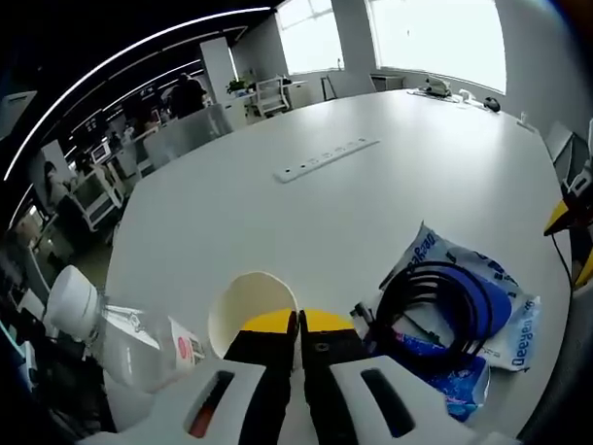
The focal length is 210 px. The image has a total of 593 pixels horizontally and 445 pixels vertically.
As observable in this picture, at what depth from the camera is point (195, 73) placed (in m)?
3.959

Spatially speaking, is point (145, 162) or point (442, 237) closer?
point (442, 237)

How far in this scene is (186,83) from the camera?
5.853 feet

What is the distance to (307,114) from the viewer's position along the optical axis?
2.679 ft

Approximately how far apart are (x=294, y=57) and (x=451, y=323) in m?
4.673

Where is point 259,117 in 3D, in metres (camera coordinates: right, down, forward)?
(-0.609, -1.702, 2.977)

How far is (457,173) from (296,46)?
171.30 inches

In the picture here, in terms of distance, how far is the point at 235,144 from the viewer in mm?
671

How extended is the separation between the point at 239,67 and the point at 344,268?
6.347 m

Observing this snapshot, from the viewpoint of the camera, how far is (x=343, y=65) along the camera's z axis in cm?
245.4

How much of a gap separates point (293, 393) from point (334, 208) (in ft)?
0.838

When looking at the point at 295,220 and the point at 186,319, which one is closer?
the point at 186,319

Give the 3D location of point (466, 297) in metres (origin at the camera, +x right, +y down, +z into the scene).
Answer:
(0.166, 0.075, 0.139)

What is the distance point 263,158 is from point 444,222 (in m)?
0.435

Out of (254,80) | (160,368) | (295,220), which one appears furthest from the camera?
(254,80)

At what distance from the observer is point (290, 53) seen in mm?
3240

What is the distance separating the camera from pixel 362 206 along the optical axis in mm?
303

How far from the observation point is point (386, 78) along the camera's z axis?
5.560 feet

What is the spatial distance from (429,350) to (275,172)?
416 millimetres

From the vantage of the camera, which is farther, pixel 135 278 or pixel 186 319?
pixel 135 278

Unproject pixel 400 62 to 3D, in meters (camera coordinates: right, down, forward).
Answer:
(1.312, -2.027, 1.761)

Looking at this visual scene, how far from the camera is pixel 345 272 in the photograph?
0.226 m

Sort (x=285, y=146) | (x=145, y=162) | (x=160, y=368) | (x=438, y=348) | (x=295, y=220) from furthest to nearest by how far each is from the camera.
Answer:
(x=145, y=162), (x=285, y=146), (x=295, y=220), (x=438, y=348), (x=160, y=368)
